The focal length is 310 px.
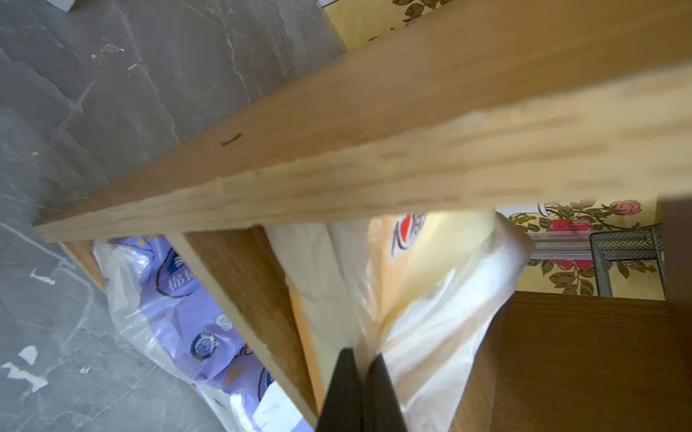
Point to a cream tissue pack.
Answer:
(427, 267)

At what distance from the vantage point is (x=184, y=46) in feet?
0.870

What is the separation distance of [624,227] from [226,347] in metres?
0.719

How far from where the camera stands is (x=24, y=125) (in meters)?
0.190

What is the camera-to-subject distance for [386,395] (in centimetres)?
7.6

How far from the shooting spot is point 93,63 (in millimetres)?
215

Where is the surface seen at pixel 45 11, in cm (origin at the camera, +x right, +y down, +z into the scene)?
(-19.1, -12.2, 19.6)

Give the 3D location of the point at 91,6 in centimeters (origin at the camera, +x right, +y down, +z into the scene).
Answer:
(-17.8, -13.8, 21.4)

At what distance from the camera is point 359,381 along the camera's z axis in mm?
83

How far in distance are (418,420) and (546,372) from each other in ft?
0.856

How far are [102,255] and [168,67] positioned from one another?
0.500 ft

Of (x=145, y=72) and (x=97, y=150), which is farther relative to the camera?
(x=145, y=72)

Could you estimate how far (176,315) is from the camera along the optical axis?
0.626 ft

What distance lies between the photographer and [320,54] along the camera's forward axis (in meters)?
0.407

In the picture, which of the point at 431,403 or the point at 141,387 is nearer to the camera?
the point at 431,403

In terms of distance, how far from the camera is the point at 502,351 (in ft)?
1.102

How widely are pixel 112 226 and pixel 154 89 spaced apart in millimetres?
177

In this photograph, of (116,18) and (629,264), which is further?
(629,264)
